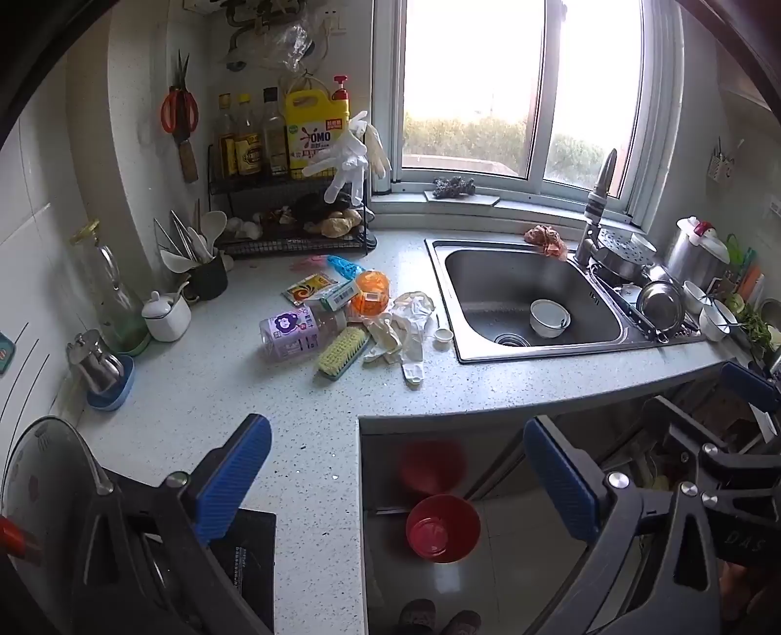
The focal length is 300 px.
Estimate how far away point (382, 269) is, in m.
0.610
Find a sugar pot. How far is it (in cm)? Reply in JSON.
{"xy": [166, 315], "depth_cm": 40.4}
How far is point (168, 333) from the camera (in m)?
0.420
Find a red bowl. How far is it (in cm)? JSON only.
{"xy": [442, 528], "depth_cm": 77.2}
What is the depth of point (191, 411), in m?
0.346
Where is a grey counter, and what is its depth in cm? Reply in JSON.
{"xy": [205, 391], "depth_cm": 37.3}
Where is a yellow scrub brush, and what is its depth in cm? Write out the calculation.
Pixel: (342, 352)
Endpoints: (321, 375), (363, 329)
Span in the image = √((363 − 321)² + (375 − 329)²) = 62 px
Physical span ≈ 9.2 cm
Depth = focal length × physical span / span in the image = 300 × 9.2 / 62 = 44.5 cm
